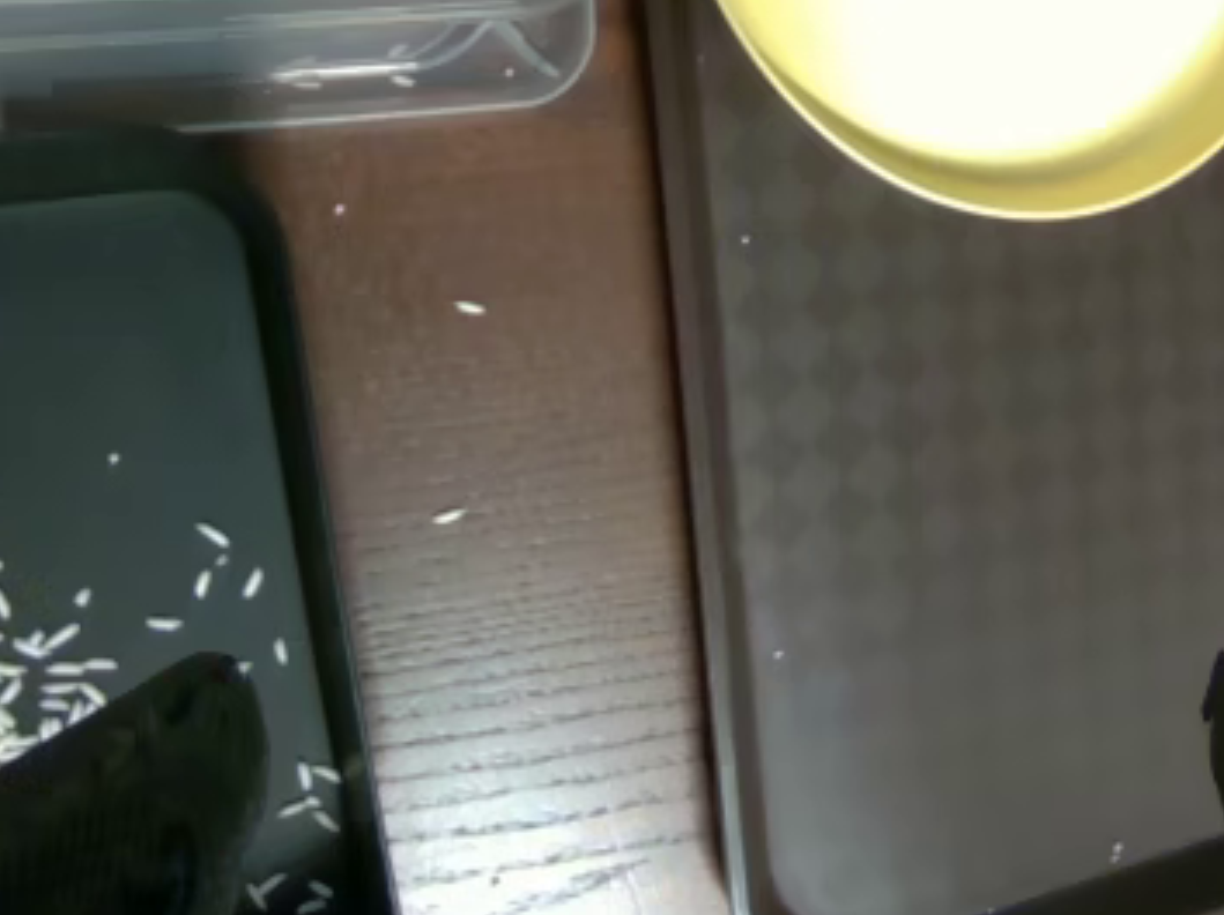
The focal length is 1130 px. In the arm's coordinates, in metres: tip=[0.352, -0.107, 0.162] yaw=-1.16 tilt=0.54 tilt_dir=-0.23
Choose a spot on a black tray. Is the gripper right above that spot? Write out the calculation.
Black tray: at (1083, 441)
Where the gripper would land: (468, 434)
Error right in the image ≈ 0.165 m
Error up in the image ≈ -0.007 m
Image right, in the arm's axes = (cos(yaw), sin(yaw)) = (cos(-1.16), sin(-1.16)) = (0.399, -0.917)
Image up, in the arm's axes = (-sin(yaw), cos(yaw)) = (0.917, 0.399)
Move = error right × image right + error up × image up = 0.165 × (0.399, -0.917) + (-0.007) × (0.917, 0.399) = (0.059, -0.154) m
New position = tip + move = (0.352, -0.107) + (0.059, -0.154) = (0.411, -0.261) m
Length of the move = √(0.059² + (-0.154)²) = 0.165 m
Lined up (within 0.02 m)? 0.165 ≥ 0.02, so no
